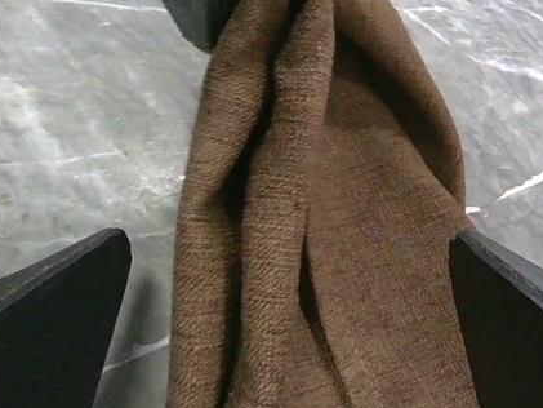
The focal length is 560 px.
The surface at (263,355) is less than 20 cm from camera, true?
Yes.
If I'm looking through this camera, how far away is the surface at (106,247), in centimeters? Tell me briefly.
The depth of the surface at (106,247) is 13.8 cm.
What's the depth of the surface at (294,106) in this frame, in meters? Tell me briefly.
The camera is separated from the surface at (294,106) by 0.123 m.
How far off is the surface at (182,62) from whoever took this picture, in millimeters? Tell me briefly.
From where the picture was taken, the surface at (182,62) is about 222 mm away.
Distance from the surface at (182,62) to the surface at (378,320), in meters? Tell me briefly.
Going straight from the surface at (378,320) to the surface at (182,62) covers 0.124 m.
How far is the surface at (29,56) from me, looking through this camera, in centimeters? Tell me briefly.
In this image, the depth of the surface at (29,56) is roughly 20.3 cm.
